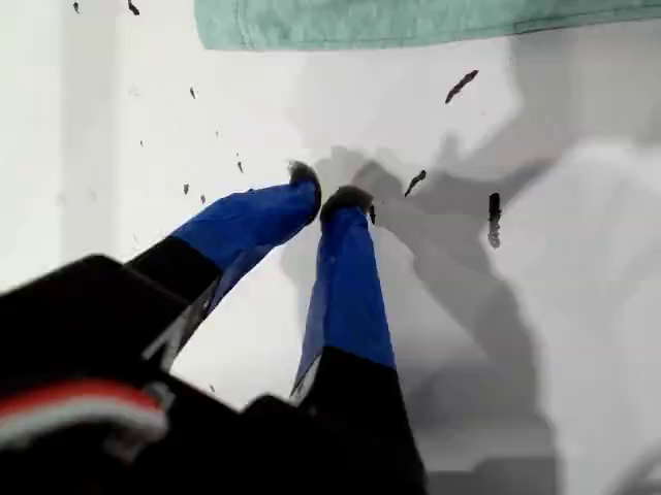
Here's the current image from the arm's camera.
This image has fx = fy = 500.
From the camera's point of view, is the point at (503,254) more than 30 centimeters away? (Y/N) N
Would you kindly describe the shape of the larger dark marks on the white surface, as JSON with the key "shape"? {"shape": "thin and elongated"}
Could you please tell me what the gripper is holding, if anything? The gripper doesn't appear to be holding anything between its fingertips.
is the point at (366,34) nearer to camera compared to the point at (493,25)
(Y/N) N
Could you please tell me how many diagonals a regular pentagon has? A regular pentagon has five diagonals.
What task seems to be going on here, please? It isn't certain, but it may be a cleaning task, such as wiping the surface with the greenish cloth.
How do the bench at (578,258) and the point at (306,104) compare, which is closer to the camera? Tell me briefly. The bench at (578,258), I think.
